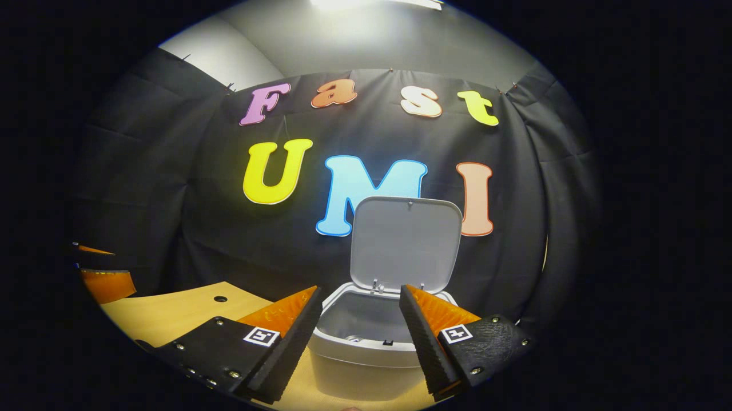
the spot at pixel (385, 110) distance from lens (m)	0.616
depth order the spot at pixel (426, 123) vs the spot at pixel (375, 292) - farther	spot at pixel (426, 123)
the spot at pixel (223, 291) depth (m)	0.489
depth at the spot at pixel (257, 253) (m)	0.574
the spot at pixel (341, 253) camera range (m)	0.560
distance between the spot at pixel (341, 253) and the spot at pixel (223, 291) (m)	0.536
